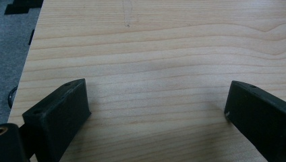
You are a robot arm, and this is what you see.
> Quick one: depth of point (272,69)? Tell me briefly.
11.3 cm, roughly.
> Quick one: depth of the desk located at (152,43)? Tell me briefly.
12.3 cm, roughly.
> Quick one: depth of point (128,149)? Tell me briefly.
8.8 cm, roughly.
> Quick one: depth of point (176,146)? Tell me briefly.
8.9 cm, roughly.
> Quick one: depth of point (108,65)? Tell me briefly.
11.3 cm, roughly.
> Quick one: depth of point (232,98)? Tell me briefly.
8.2 cm, roughly.
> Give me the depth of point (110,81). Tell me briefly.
I'd say 10.7 cm.
